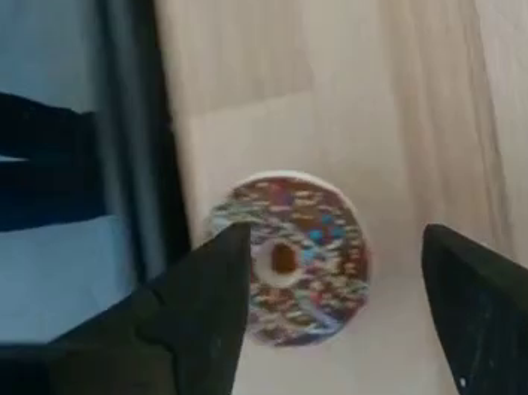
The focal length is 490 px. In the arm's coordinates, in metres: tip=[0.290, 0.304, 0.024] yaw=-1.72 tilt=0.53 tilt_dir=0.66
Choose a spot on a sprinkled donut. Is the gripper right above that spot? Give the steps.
Sprinkled donut: at (291, 276)
Going straight down, the gripper lands at: (363, 245)
Error right in the picture ≈ -0.018 m
Error up in the picture ≈ -0.009 m
Picture right, in the arm's axes = (cos(yaw), sin(yaw)) = (cos(-1.72), sin(-1.72)) = (-0.149, -0.989)
Picture up, in the arm's axes = (-sin(yaw), cos(yaw)) = (0.989, -0.149)
Move = error right × picture right + error up × picture up = -0.018 × (-0.149, -0.989) + (-0.009) × (0.989, -0.149) = (-0.006, 0.019) m
Target = tip + move = (0.290, 0.304) + (-0.006, 0.019) = (0.284, 0.323) m
Length of the move = √((-0.006)² + 0.019²) = 0.01992 m
Lined up (within 0.02 m)? 0.01992 < 0.02, so yes
